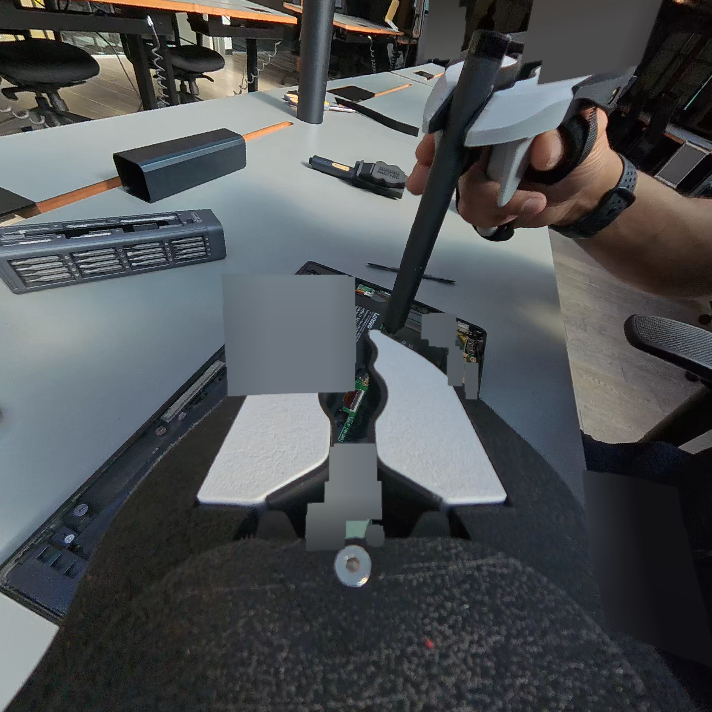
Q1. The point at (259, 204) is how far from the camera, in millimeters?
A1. about 421mm

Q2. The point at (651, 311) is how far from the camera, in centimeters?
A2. about 214.9cm

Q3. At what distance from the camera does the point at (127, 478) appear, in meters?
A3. about 0.177m

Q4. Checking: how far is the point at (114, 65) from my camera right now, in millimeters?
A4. about 3108mm

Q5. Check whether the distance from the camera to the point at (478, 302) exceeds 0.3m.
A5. yep

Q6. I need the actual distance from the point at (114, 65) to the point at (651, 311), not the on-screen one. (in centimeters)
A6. about 535.1cm

